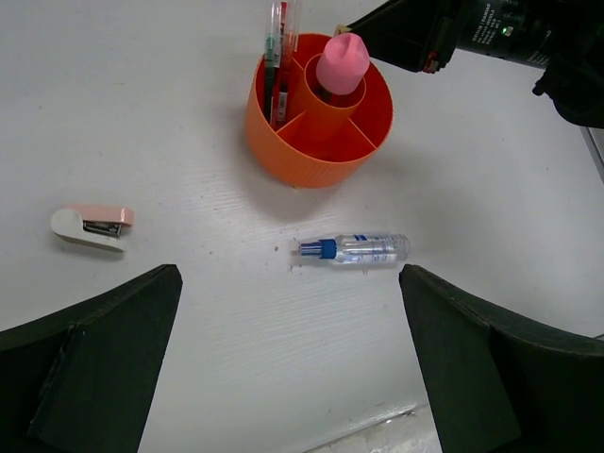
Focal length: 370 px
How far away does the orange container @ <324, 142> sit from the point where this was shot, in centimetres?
38.8
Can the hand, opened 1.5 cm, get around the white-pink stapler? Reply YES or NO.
NO
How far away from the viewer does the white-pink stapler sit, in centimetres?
33.7
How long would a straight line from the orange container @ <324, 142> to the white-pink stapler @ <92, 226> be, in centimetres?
23.8
